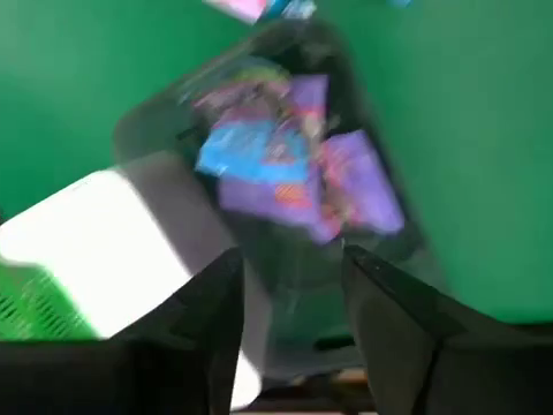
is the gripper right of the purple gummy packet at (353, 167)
No.
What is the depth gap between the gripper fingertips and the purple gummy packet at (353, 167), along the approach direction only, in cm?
13.3 centimeters.
